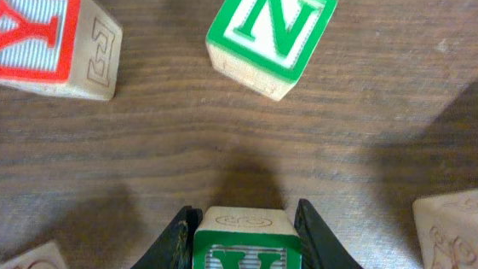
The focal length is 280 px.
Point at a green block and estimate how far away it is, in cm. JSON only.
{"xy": [268, 26], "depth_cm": 8.2}
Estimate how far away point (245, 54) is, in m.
0.081
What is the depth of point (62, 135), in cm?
11.0
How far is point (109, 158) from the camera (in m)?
0.110
